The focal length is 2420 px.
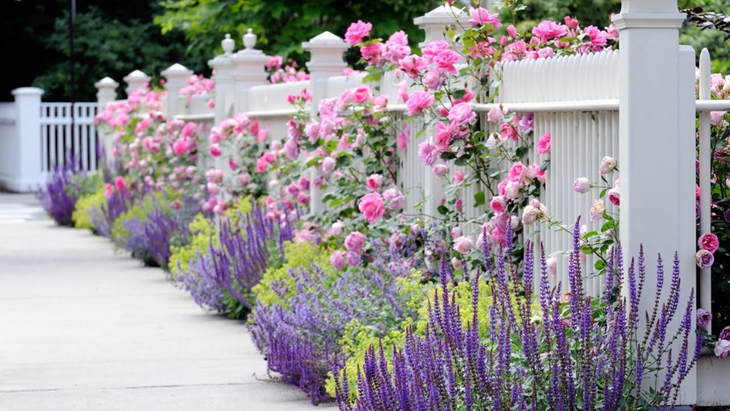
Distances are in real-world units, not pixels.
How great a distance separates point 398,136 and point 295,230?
2425 millimetres

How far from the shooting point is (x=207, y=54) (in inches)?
1603

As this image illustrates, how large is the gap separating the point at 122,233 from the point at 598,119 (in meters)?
15.0

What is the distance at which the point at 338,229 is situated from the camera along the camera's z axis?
14.1 meters

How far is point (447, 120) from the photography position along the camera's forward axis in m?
11.5

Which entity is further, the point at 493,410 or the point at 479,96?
the point at 479,96

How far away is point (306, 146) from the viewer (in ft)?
50.7

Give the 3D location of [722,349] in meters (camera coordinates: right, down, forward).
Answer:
(1.23, 0.50, 8.37)

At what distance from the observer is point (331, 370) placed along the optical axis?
10.3m

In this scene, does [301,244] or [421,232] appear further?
[301,244]

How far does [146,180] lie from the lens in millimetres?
25789

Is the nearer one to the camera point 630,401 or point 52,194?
point 630,401

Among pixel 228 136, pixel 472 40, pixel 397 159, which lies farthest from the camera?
pixel 228 136

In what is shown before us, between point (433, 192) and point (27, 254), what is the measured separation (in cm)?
1230

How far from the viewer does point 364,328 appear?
10.5 metres

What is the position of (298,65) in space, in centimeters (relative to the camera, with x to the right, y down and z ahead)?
(-101, -212, 3675)

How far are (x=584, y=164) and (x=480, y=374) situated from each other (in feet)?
7.12

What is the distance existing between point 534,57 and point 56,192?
2095 centimetres

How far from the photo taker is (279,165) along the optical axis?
59.1ft

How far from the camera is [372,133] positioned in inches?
566

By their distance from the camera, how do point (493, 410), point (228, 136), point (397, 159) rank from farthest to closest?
point (228, 136) > point (397, 159) > point (493, 410)

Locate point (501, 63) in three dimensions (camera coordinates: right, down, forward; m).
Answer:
(0.63, -0.66, 11.25)

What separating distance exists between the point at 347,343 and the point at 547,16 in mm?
27387
